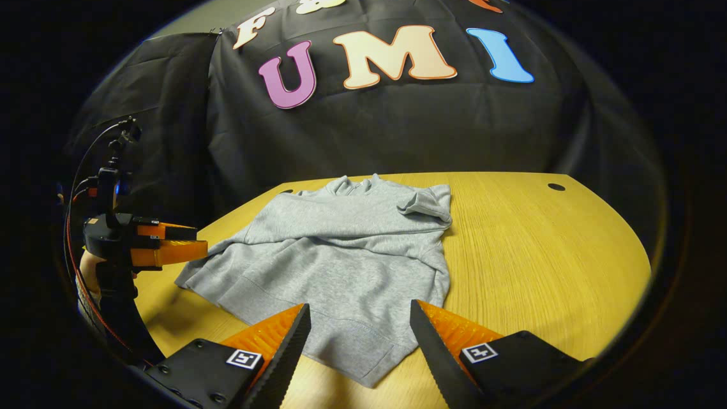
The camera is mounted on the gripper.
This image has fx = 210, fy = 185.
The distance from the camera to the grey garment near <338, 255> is 270 millimetres.
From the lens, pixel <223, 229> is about 500 millimetres away.
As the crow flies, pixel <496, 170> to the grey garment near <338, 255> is 592 millimetres.
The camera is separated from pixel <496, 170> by 561 millimetres.
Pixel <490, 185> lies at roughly 457 millimetres from the camera.
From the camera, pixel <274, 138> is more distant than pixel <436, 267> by 565 millimetres.
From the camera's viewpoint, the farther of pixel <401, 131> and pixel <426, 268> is pixel <401, 131>.
